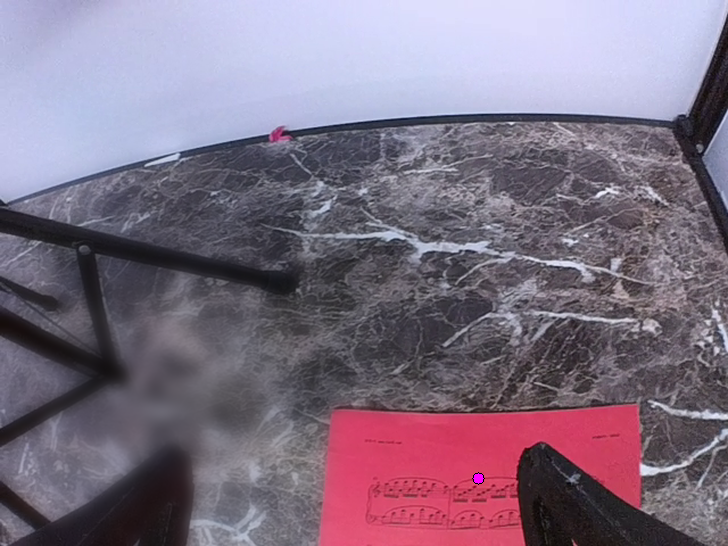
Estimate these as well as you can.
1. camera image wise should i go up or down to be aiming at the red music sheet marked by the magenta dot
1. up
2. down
2
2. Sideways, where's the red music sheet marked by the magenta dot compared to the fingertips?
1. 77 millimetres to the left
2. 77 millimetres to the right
2
